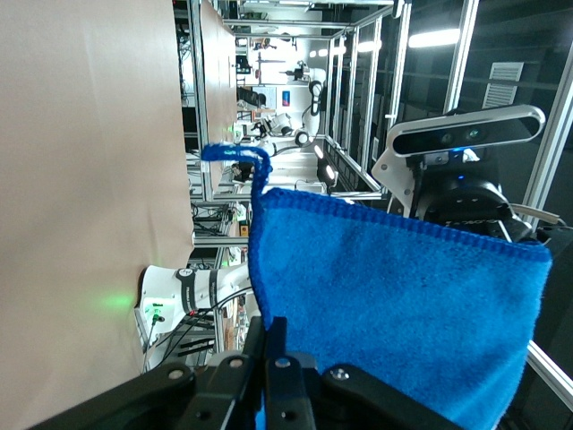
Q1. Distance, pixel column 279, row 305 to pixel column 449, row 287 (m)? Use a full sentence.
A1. The 3D distance between pixel column 279, row 305 and pixel column 449, row 287 comes to 0.083m.

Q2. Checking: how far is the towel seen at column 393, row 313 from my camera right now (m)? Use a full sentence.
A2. The distance from the camera to the towel seen at column 393, row 313 is 0.167m.

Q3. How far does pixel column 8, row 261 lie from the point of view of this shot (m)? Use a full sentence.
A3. Pixel column 8, row 261 appears at a camera distance of 0.467m.

